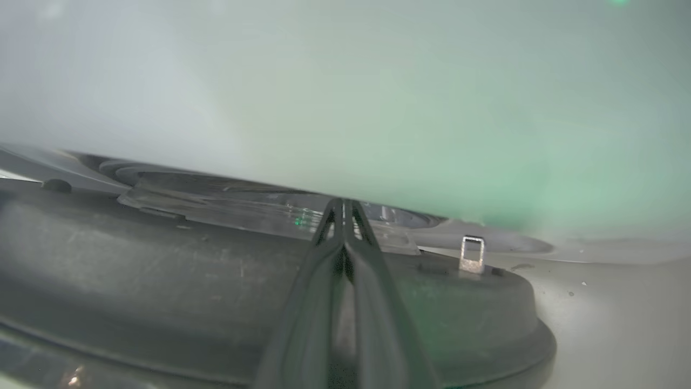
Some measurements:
1. i need the depth for the point at 562,283
Say it as you would aloud.
four hundred eighty-four millimetres
2. i need the depth for the point at 634,362
Say it as you would aloud.
three hundred ninety-three millimetres
3. i need the depth for the point at 617,324
Say it as you would aloud.
four hundred nineteen millimetres
